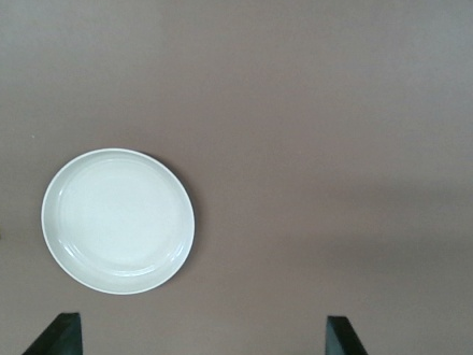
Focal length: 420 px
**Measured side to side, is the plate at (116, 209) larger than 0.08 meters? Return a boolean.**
True

